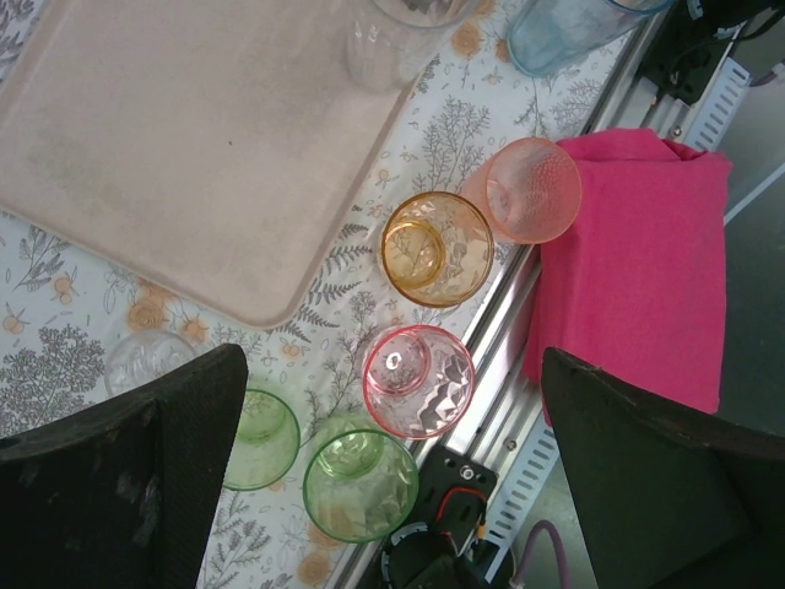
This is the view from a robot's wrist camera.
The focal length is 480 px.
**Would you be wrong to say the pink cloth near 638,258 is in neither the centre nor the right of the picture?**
yes

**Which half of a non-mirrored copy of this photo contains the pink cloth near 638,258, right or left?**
right

